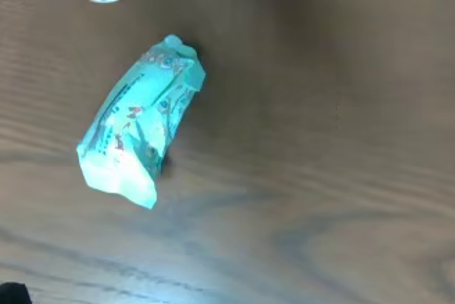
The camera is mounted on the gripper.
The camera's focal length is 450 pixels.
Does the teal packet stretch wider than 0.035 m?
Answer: yes
